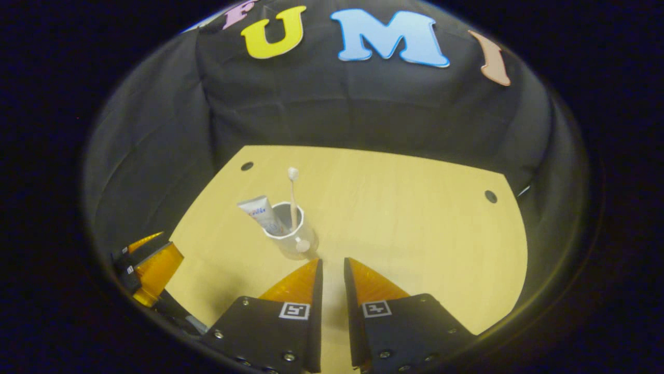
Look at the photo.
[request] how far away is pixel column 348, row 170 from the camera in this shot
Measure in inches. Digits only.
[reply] 18.5
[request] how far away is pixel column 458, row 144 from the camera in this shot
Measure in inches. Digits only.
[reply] 17.2
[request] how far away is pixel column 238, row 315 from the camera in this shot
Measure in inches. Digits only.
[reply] 2.4
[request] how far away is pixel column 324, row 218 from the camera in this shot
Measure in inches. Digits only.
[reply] 14.8
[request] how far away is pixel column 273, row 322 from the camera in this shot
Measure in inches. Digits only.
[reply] 2.4
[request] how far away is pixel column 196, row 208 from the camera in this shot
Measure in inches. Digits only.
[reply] 18.0
